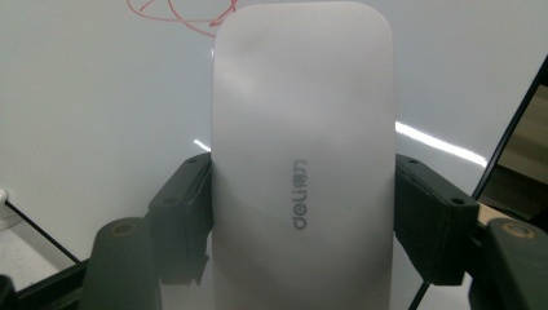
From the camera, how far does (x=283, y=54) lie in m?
0.091

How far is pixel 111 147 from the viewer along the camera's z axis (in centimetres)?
19.4

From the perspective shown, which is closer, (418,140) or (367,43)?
(367,43)

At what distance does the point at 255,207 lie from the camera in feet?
0.289

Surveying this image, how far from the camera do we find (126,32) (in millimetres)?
205

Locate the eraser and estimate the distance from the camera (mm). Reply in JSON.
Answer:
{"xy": [303, 160], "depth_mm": 87}

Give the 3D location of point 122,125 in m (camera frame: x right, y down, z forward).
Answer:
(-0.106, -0.020, 0.195)

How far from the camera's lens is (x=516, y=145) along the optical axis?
122.8cm

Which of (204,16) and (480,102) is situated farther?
(204,16)

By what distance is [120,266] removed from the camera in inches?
2.11

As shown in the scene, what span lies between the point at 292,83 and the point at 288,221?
0.043m

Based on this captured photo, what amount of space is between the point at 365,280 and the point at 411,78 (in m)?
0.116

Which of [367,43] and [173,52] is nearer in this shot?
[367,43]

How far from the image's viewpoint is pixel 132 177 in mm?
187

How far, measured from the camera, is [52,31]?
22.2 cm

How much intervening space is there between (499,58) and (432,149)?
0.058 metres

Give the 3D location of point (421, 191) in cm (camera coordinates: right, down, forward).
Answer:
(4.0, 1.0, 7.5)

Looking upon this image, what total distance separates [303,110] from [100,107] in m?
0.177
